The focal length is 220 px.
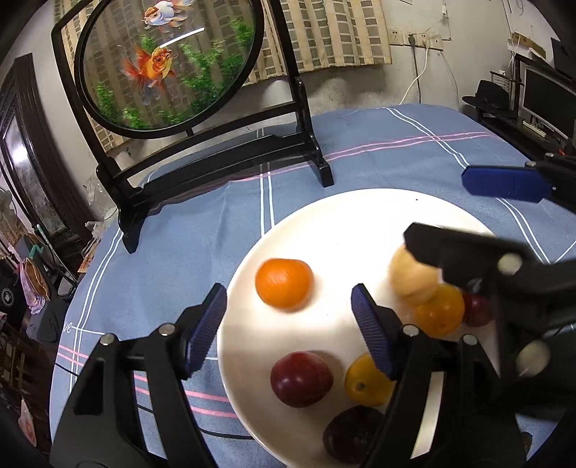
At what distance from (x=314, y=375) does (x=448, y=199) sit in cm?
24.1

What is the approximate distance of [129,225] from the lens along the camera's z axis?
31.0cm

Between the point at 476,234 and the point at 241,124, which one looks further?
the point at 241,124

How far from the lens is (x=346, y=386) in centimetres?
10.0

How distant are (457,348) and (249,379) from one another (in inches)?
5.11

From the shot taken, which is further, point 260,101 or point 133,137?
point 260,101

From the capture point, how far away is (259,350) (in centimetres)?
14.9

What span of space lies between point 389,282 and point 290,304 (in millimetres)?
88

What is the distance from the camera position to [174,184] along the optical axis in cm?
33.4

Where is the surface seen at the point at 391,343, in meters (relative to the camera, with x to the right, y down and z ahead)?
(0.038, 0.042, 0.067)

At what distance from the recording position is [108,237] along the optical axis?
335mm

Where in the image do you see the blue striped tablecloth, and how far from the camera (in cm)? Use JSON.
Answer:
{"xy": [173, 288], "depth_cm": 22.3}

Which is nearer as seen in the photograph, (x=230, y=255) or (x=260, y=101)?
(x=230, y=255)

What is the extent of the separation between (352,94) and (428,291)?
3.158 feet

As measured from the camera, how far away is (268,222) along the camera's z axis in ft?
0.90

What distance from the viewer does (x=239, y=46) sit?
216 millimetres

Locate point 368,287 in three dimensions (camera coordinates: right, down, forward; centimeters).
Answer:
(6.8, 5.0, 17.4)

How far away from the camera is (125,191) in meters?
0.31
